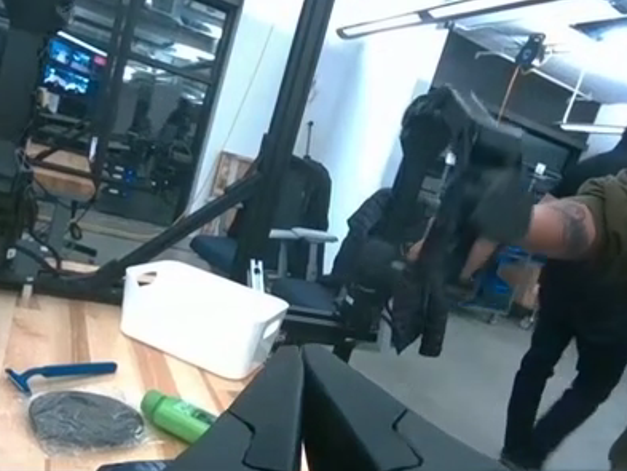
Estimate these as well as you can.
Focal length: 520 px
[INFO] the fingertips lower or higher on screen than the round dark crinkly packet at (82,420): higher
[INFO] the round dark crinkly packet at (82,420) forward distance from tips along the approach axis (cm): 28.5
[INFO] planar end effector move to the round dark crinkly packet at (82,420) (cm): 16.6 left, 22.8 down
